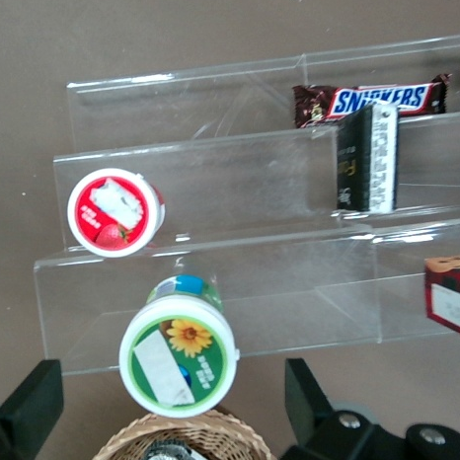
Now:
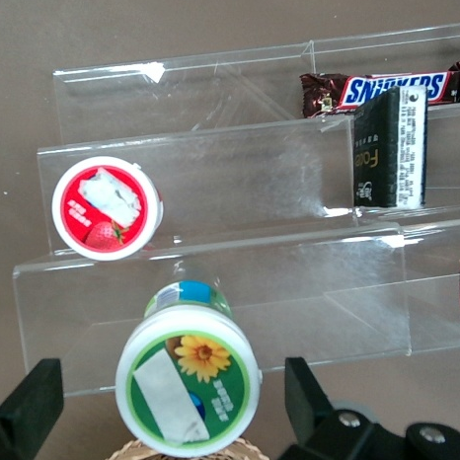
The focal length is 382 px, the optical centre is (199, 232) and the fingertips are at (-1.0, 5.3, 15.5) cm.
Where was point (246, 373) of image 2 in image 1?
[224, 350]
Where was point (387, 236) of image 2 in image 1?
[359, 238]
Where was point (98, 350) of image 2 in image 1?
[107, 335]
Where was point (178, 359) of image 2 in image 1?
[170, 338]
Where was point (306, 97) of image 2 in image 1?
[298, 107]
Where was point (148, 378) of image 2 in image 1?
[145, 354]
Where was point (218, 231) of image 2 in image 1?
[214, 231]
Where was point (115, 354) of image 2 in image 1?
[120, 337]
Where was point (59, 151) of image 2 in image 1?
[73, 159]
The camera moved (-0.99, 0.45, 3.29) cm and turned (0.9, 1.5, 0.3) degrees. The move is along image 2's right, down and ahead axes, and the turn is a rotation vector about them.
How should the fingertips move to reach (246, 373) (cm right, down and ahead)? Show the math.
In image 1: (224, 350)
Lens distortion: small
Without the rotation = (224, 350) rotated by (-0.9, -1.5, -0.3) degrees = (215, 356)
Disparity in x = 215 - 246 = -31 px
Pixels from centre = 215 - 199 = 16 px
Depth = (focal length * move right - pixels from centre * move ahead) / disparity = (382 * (-0.99) - 16 * 3.29) / (-31) = (-378.18 - 52.64) / (-31) = -430.82 / (-31) = 13.9 cm
Right of the camera = (x - centre x) * depth / focal length = (246 - 199) * 13.9 / 382 = 1.7 cm
Down from the camera = (y - centre y) * depth / focal length = (373 - 232) * 13.9 / 382 = 5.1 cm
From the fingertips = (right, down, depth) - fingertips = (1.7, 5.1, 13.9) - (-1.0, 5.3, 15.5) = (2.7, -0.2, -1.6) cm
Between the fingers? maybe
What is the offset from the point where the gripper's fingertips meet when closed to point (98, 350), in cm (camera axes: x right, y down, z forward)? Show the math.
In image 1: (107, 335)
Lens distortion: small
Without the rotation = (107, 335) rotated by (-0.9, -1.5, -0.3) degrees = (96, 343)
Disparity in y = 343 - 350 = -7 px, too small to triangulate
Depth: about 22.4 cm
Right of the camera = (x - centre x) * depth / focal length = (98 - 199) * 22.4 / 382 = -5.9 cm
Down from the camera = (y - centre y) * depth / focal length = (350 - 232) * 22.4 / 382 = 6.9 cm
From the fingertips = (right, down, depth) - fingertips = (-5.9, 6.9, 22.4) - (-1.0, 5.3, 15.5) = (-4.9, 1.6, 6.9) cm
Between the fingers? no
